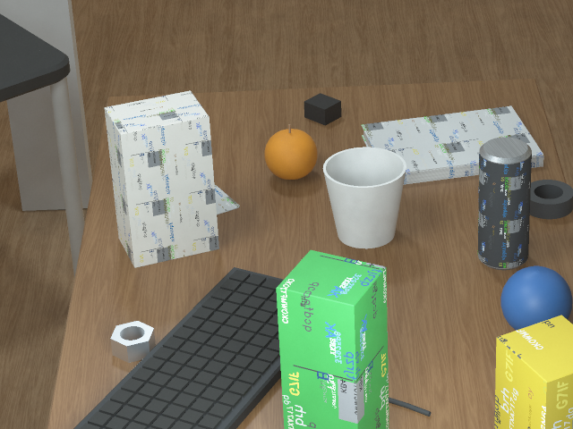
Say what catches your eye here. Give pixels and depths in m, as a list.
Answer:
- nut (132, 341): 1.679 m

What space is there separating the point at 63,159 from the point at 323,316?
54.78 inches

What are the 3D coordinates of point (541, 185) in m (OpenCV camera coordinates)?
(0.283, -0.032, 1.909)

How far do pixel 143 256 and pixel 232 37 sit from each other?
203.5 cm

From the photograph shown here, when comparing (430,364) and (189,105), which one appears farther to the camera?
(189,105)

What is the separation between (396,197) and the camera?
182.2 centimetres

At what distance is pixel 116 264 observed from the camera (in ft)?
6.04

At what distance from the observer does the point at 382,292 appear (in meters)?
1.46

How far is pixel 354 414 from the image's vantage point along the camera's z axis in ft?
4.80

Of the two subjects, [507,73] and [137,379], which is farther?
[507,73]

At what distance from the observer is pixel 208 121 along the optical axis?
1.78 metres

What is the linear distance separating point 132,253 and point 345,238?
0.751 ft

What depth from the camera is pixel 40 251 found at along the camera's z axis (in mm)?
3069

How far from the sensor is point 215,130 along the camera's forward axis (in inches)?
82.62

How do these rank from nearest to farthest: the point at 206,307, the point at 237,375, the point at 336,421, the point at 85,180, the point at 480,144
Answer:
1. the point at 336,421
2. the point at 237,375
3. the point at 206,307
4. the point at 480,144
5. the point at 85,180

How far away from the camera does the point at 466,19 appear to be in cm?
384.8

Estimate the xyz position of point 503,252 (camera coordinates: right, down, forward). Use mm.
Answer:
(225, 39, 1782)

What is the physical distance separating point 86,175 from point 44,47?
47.5cm
